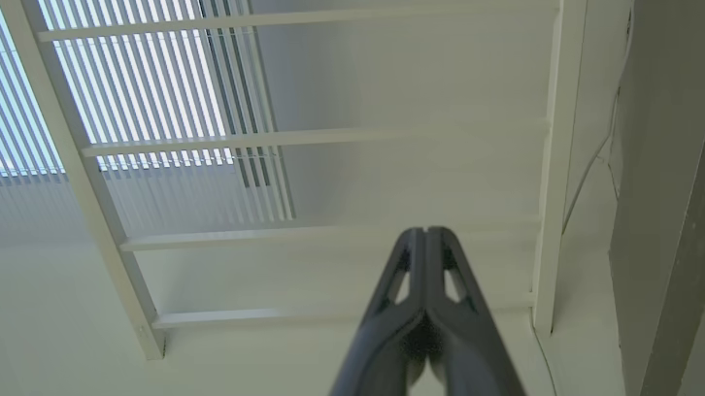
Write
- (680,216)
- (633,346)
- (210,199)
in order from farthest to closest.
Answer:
(210,199), (633,346), (680,216)

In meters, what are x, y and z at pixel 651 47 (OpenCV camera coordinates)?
(0.484, -0.247, 0.719)

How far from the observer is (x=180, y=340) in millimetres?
1066

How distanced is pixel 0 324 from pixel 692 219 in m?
1.42

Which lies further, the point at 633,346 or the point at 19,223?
the point at 19,223

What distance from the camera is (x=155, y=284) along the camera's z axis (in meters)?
1.08

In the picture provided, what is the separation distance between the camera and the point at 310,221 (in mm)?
1075

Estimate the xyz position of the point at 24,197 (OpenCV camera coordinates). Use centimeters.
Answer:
(-76.5, -0.1, 119.9)

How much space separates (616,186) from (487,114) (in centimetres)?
29.7

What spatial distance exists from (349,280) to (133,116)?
20.13 inches

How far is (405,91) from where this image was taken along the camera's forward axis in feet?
3.08

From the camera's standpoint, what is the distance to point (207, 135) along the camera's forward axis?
0.88 meters

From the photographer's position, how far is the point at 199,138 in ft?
2.81

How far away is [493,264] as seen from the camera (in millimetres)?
981

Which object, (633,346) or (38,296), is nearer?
(633,346)

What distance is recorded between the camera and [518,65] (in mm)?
889

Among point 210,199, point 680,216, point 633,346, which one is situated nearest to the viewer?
point 680,216

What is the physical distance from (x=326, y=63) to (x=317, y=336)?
1.822 ft

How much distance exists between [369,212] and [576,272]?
18.18 inches

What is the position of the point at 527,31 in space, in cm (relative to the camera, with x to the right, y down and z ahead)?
(32.5, -30.9, 85.3)

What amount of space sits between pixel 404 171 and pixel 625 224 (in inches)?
17.83

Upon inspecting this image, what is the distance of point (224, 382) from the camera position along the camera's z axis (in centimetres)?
101.3
